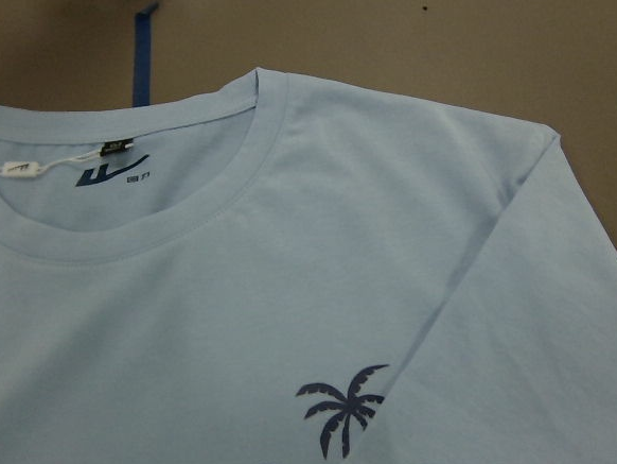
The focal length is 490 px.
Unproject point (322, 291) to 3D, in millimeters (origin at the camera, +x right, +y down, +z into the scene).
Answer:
(7, 28, 229)

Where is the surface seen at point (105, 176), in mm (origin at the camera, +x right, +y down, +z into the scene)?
(-108, -29, 262)

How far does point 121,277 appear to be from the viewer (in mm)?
233

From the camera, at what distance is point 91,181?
261mm

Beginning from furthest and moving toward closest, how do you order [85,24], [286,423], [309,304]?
[85,24] → [309,304] → [286,423]

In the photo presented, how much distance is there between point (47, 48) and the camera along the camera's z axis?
12.21 inches

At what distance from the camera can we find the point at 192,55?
1.004ft

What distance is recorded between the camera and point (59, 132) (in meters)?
0.277

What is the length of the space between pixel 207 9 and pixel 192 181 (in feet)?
0.460

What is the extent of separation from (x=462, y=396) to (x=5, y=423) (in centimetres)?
19.0

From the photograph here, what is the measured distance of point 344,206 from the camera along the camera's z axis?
0.827 feet

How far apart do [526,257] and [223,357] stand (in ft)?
0.494

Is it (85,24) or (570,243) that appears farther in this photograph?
(85,24)

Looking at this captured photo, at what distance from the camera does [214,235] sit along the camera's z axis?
9.61 inches

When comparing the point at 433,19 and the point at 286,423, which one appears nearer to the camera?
the point at 286,423

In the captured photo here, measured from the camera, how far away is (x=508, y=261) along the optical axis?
0.236m

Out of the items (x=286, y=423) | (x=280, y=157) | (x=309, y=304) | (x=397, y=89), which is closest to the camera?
(x=286, y=423)

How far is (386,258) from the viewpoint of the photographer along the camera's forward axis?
0.779ft

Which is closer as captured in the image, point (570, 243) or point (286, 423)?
point (286, 423)

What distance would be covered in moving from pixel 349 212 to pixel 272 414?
0.340ft

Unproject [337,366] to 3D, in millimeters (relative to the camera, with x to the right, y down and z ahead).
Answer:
(13, 58, 212)

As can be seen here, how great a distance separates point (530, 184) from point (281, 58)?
164 mm

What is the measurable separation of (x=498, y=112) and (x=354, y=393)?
0.181 meters
